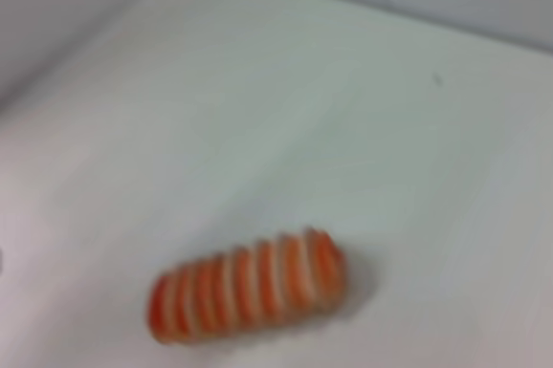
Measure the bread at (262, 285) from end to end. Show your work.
Real size ~ 13.1 cm
Endpoints: (147, 317), (347, 263)
Size in pixels = sqrt((347 - 147)**2 + (317 - 263)**2) = 207 px
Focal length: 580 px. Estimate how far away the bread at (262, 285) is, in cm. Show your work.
Distance from the camera = focal length * real size / size in pixels = 580 * 13.1 / 207 = 36.7 cm
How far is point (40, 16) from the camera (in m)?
0.733
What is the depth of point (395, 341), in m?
0.342
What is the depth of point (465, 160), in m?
0.400
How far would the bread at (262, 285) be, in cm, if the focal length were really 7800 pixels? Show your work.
Distance from the camera = focal length * real size / size in pixels = 7800 * 13.1 / 207 = 493.6 cm
